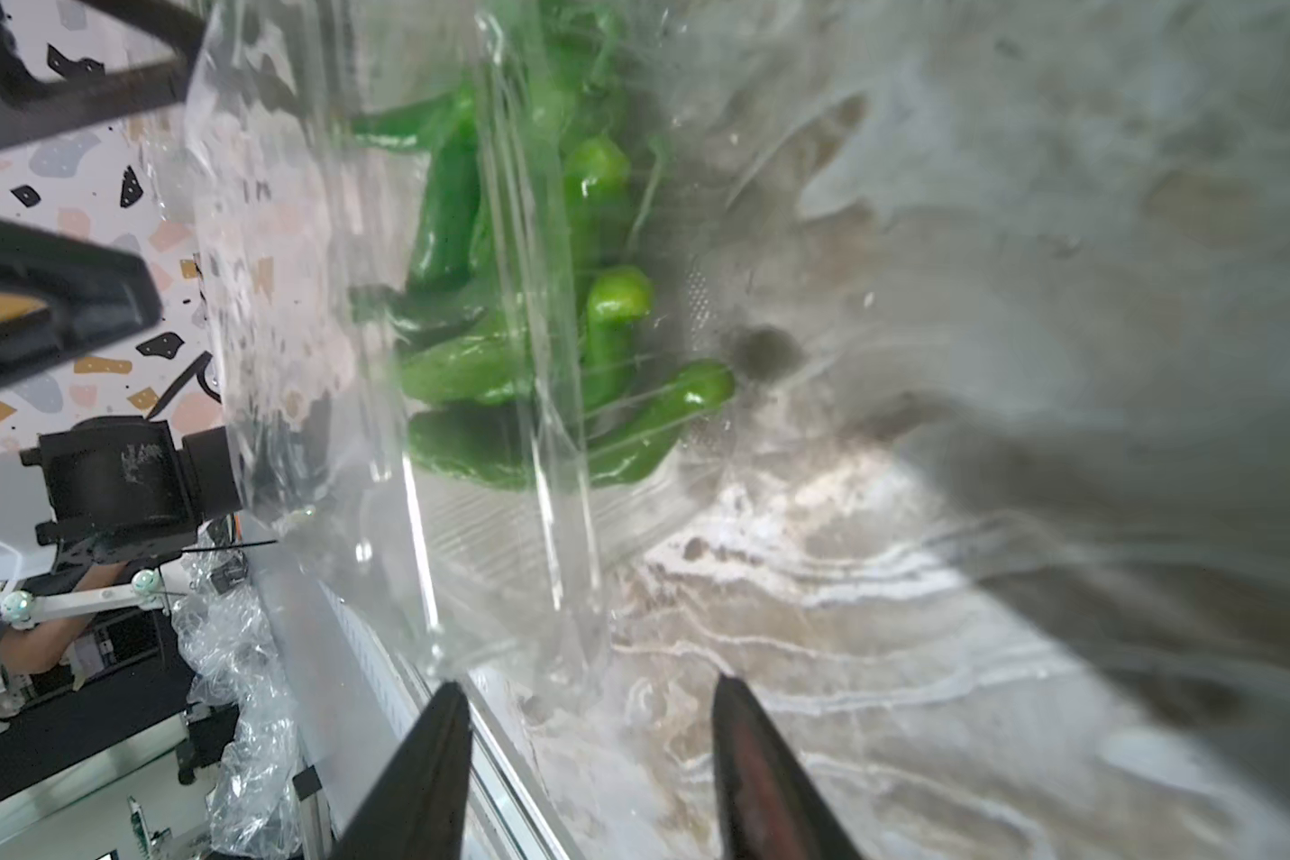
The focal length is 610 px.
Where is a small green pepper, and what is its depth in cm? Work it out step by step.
Location: (625, 452)
Endpoints: (591, 482), (728, 369)
Span in the image = sqrt((728 - 591)^2 + (482 - 369)^2) = 178 px
Real span ≈ 3.7 cm
Distance = focal length * real span / span in the image = 610 * 3.7 / 178 = 12.7 cm
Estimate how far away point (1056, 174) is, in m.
0.083
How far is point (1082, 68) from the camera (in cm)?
7.9
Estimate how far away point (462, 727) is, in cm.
8.9
